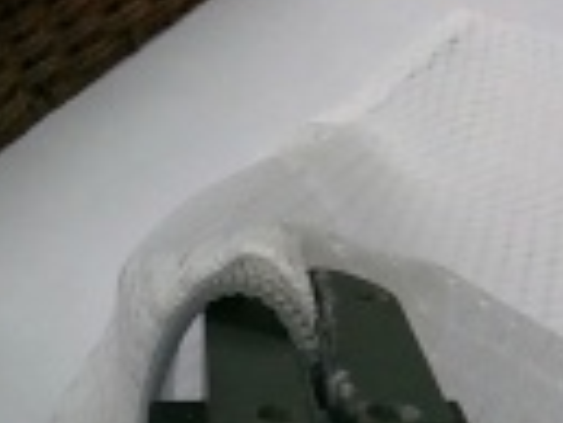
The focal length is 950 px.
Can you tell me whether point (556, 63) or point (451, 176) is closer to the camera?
point (451, 176)

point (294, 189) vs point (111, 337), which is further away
point (294, 189)

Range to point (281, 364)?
9 cm

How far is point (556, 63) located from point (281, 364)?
28 cm

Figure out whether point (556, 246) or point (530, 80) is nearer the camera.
point (556, 246)

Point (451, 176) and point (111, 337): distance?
12 cm

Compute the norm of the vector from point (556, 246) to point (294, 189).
8 cm

